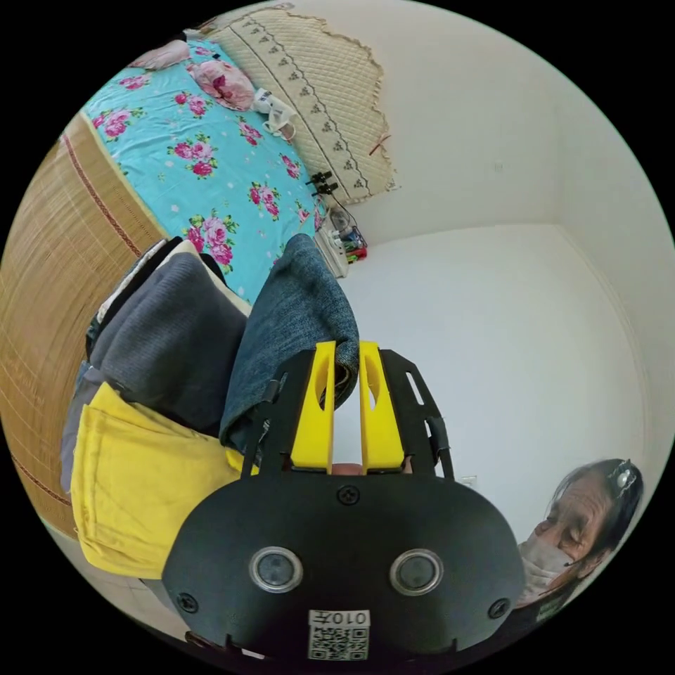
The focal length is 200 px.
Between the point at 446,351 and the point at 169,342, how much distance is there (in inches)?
52.43

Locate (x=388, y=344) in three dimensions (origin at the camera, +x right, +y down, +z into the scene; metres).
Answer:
(0.345, 0.002, 1.351)

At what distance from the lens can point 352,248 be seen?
1865 millimetres

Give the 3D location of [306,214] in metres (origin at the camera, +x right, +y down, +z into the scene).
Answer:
(-0.222, -0.871, 1.157)

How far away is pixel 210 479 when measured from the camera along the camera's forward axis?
0.715 ft

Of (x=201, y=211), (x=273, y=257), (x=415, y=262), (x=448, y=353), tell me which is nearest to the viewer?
(x=201, y=211)

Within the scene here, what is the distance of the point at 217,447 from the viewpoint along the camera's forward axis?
0.275m

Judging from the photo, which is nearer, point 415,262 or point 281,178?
point 281,178

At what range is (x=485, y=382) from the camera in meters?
0.970

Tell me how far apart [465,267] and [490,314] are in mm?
509

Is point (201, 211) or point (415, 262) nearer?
point (201, 211)

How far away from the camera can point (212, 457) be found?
24.8 cm

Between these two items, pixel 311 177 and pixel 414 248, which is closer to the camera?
pixel 311 177

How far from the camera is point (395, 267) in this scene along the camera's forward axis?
5.585 ft

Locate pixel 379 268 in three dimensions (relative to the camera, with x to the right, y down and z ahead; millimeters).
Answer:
(382, -710, 1773)

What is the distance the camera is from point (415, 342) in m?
1.284

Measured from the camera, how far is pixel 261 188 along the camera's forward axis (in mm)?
762

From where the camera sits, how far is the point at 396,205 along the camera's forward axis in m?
1.558

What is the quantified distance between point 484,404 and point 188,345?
1306 millimetres

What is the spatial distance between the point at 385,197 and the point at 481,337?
57.31 inches

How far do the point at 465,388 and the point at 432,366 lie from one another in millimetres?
246

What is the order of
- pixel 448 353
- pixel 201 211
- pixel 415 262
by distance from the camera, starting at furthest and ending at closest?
pixel 415 262 > pixel 448 353 > pixel 201 211

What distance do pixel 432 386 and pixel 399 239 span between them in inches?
62.24
